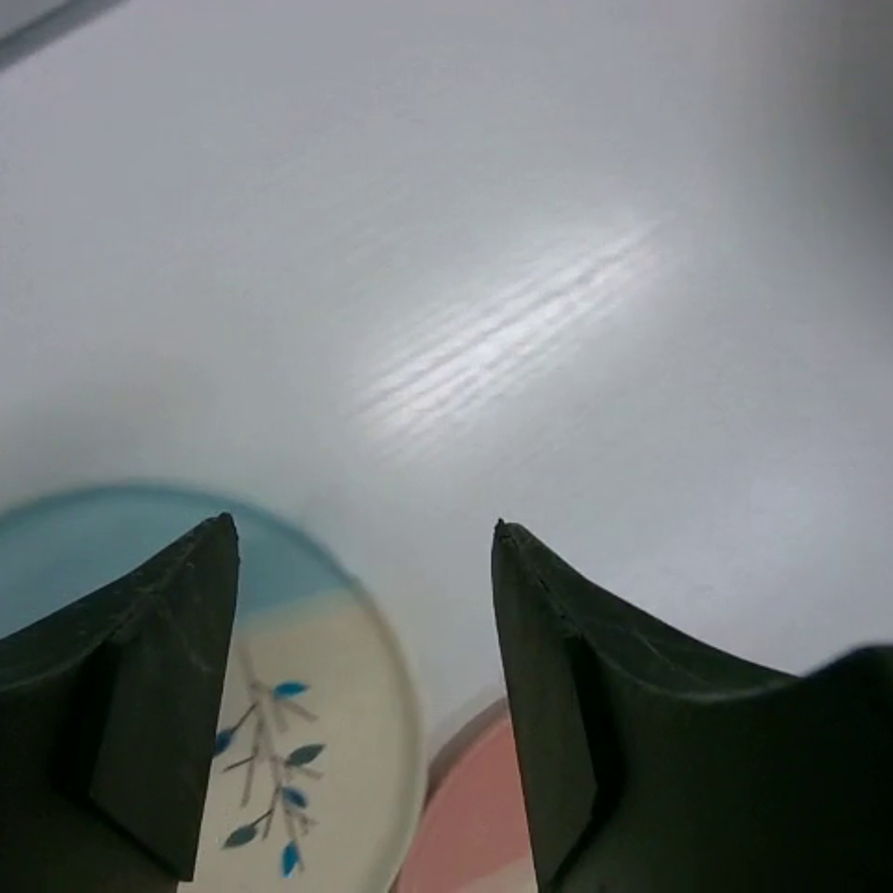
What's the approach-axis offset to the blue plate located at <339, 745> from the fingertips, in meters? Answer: Estimated 0.008 m.
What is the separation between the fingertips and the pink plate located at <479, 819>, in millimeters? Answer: My estimate: 188 mm.
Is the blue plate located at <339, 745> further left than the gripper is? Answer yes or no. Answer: yes
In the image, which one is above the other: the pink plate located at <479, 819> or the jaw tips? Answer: The jaw tips appear above the pink plate located at <479, 819> in the image.
